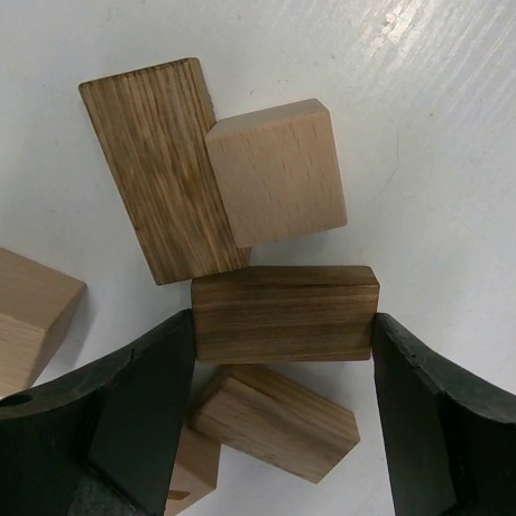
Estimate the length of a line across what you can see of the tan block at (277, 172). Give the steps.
Actual size ≈ 2.9 cm
Opposite edges: (218, 186), (337, 160)
Size in pixels = sqrt((337 - 218)^2 + (186 - 160)^2) = 122 px
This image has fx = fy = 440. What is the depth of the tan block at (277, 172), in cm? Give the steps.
Depth = focal length * actual size / size in pixels = 440 * 2.9 / 122 = 10.5 cm
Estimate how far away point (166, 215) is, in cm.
12.5
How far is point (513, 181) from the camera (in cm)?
14.2
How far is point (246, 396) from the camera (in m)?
0.156
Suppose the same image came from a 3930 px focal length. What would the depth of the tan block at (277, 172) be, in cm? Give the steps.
Depth = focal length * actual size / size in pixels = 3930 * 2.9 / 122 = 93.4 cm
